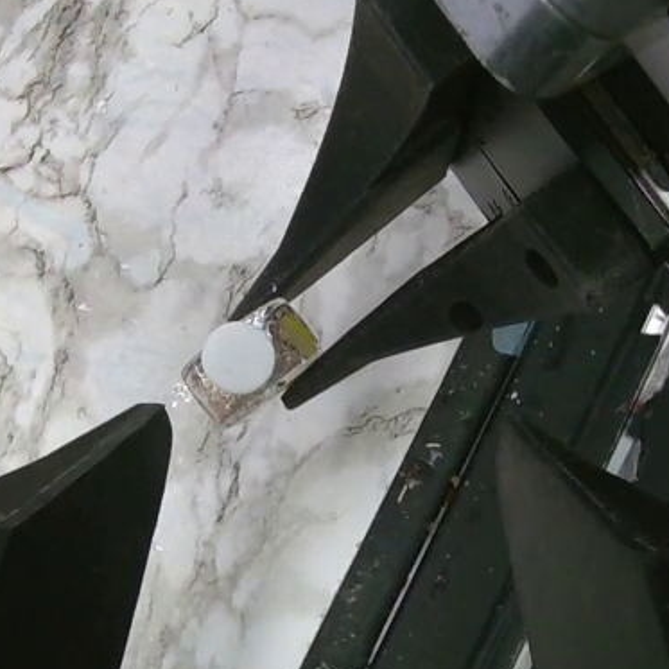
do i go right to grab the small nail polish bottle near [250, 361]?
no

Along the tool's pointing axis, how far past the tip is the small nail polish bottle near [250, 361]?
1.0 cm

